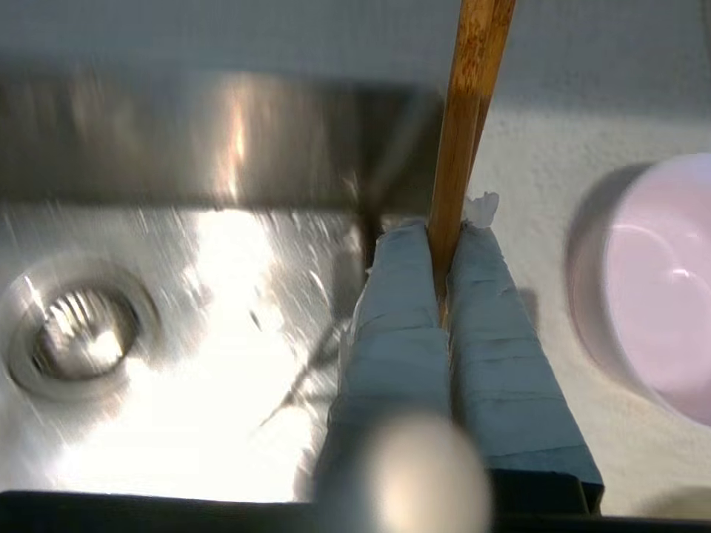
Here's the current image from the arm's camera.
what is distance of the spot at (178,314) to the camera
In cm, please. Around 42.9 cm.
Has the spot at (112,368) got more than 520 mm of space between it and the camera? No.
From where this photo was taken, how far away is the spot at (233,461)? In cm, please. Around 40.9 cm.
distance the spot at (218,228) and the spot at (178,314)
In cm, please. Around 8.4 cm, point to point.
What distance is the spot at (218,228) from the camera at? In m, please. Somewhere near 0.442 m.
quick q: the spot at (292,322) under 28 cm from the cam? No.
